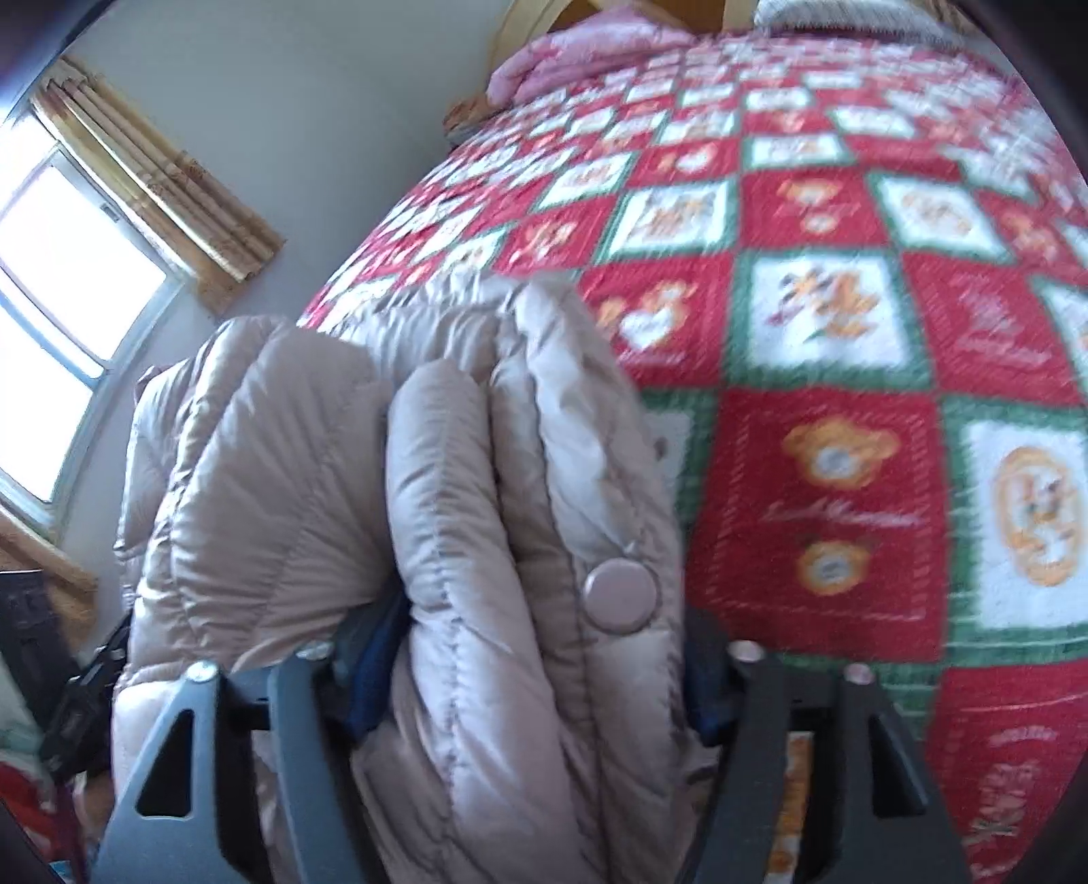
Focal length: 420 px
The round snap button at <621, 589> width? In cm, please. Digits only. 1.5
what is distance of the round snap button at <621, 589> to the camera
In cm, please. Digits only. 7.8
